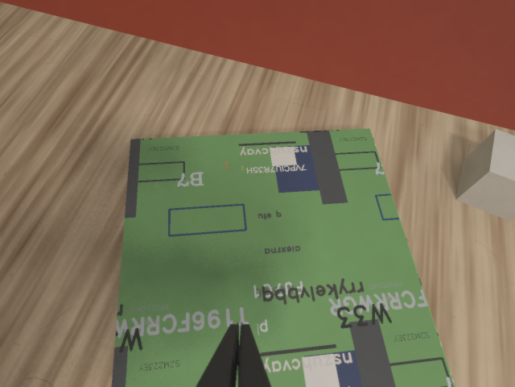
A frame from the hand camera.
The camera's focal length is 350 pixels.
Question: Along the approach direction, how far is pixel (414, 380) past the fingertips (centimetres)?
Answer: 3.7 centimetres

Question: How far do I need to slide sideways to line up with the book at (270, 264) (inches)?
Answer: right: 0.6 inches

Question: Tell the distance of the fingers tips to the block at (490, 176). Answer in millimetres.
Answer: 184 millimetres

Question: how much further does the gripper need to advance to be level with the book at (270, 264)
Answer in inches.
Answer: 2.5 inches

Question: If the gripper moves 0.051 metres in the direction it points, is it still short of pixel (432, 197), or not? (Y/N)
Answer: Y

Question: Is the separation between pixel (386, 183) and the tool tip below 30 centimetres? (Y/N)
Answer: Y

